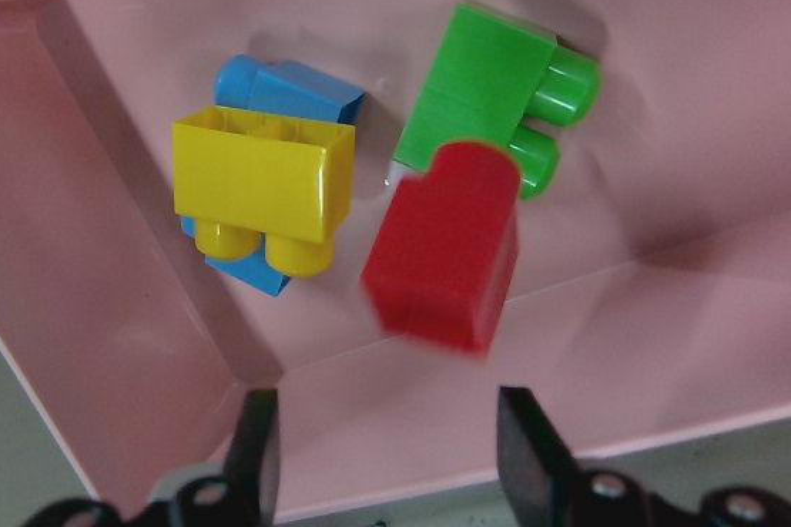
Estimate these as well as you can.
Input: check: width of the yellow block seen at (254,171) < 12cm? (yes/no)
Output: Yes.
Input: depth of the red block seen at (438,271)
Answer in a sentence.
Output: It's 19.5cm away.
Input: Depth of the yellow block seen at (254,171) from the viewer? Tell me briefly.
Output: Approximately 24.0cm.
